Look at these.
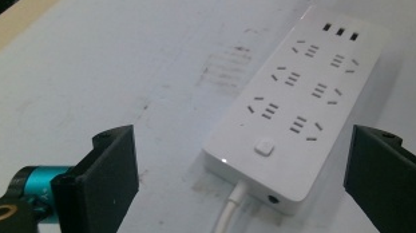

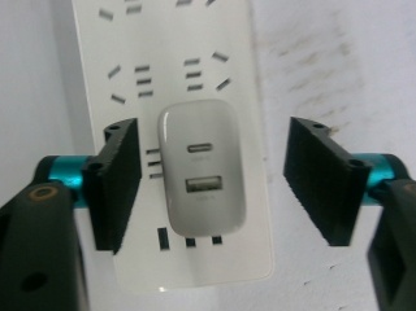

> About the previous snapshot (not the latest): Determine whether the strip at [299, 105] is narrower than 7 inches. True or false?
true
